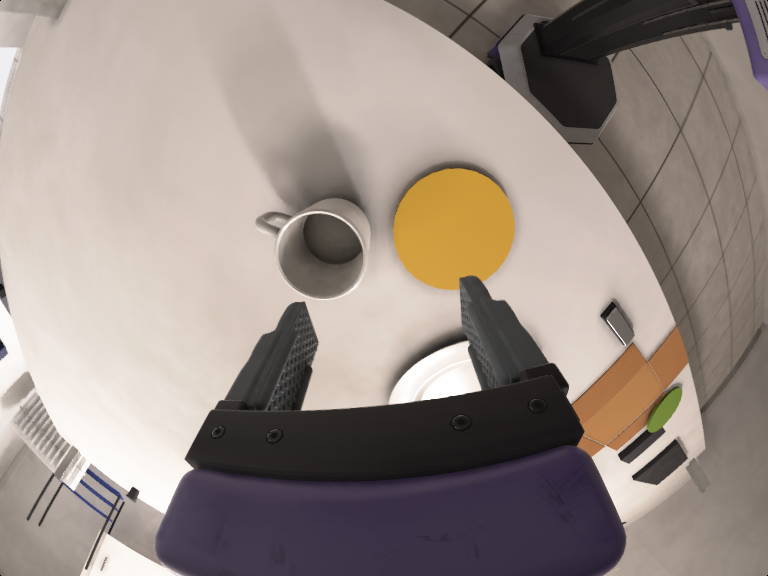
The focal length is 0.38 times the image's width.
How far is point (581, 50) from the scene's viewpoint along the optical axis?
1.695 feet

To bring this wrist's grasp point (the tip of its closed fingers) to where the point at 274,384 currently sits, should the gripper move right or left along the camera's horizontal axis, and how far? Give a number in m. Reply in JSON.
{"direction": "left", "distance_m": 0.040}

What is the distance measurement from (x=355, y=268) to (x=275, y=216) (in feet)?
0.354

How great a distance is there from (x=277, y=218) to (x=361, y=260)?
10.7cm

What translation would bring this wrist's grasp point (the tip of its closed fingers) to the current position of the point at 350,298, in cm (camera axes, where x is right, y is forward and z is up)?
(-4.5, 22.8, -0.1)

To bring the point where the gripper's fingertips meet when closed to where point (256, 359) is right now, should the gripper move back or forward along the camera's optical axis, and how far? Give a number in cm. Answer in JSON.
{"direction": "back", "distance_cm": 4.7}

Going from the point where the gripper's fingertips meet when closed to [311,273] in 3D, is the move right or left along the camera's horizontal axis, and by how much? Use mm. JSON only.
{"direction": "left", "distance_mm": 81}

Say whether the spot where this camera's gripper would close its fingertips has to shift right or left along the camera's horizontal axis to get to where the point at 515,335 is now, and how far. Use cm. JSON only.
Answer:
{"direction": "right", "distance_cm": 4.5}

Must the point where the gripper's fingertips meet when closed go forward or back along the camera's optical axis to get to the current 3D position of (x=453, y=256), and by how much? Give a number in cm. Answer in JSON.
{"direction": "forward", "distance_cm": 19.1}

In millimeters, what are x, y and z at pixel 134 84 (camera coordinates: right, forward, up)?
(-371, 235, 302)

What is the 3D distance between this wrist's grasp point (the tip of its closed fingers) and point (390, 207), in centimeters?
20.7

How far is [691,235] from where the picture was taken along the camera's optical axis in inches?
42.10

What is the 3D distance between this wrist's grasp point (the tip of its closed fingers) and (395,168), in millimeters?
217

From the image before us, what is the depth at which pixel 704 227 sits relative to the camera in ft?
3.397

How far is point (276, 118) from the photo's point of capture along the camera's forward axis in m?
0.282

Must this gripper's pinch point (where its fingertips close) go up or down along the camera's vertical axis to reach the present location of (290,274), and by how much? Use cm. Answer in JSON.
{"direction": "up", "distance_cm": 2.7}

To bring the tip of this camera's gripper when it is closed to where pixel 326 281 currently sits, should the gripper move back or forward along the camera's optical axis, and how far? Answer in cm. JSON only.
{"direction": "forward", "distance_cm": 15.7}

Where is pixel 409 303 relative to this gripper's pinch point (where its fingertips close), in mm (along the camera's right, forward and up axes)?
(34, 231, -8)

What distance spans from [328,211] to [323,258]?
0.115 meters

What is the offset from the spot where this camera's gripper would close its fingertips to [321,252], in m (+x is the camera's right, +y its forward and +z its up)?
(-0.077, 0.195, 0.057)
